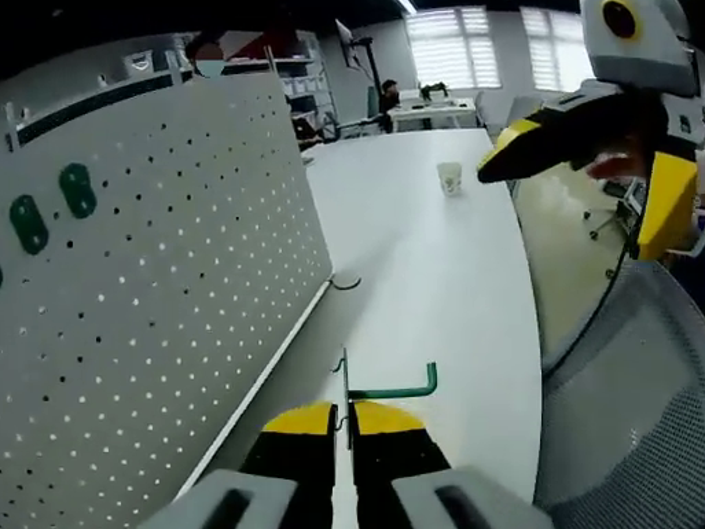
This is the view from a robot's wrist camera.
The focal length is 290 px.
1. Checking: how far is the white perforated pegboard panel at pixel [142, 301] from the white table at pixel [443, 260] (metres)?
~0.468 meters
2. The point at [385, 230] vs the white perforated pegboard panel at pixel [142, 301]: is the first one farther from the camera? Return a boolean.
True
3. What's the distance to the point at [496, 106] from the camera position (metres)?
Somewhere near 4.434 meters.
